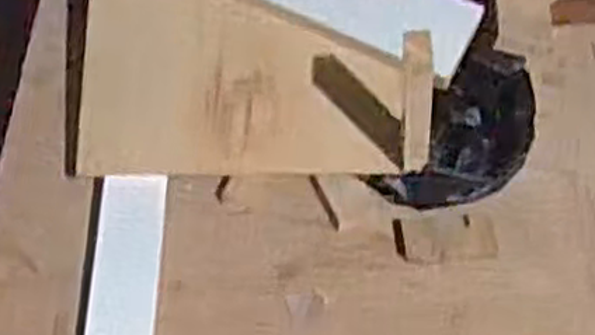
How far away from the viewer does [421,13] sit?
32.60 inches

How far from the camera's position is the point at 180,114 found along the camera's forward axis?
81.0 cm

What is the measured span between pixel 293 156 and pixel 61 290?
206 millimetres

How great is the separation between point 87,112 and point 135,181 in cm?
6.5

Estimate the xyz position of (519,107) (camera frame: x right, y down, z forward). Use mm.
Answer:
(184, -50, 839)

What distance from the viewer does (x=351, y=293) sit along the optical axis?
75.8 centimetres

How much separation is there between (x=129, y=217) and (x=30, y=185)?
89 mm

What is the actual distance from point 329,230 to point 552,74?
0.879 feet

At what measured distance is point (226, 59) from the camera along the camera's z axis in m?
0.819

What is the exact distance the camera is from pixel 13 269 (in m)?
0.759

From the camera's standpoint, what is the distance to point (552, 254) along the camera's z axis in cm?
80.1

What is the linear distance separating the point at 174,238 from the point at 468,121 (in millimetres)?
251

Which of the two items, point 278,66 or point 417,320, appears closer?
point 417,320

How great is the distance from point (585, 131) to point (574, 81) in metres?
0.051

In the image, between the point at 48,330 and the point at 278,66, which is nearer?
the point at 48,330

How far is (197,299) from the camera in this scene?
0.749 meters

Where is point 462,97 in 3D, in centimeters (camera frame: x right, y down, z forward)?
(13.3, -5.7, 82.3)

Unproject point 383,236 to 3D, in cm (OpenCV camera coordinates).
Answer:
(6.7, 5.3, 78.5)

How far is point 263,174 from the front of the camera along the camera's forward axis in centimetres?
81.0

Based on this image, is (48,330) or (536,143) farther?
(536,143)

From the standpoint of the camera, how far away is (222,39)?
2.693 feet
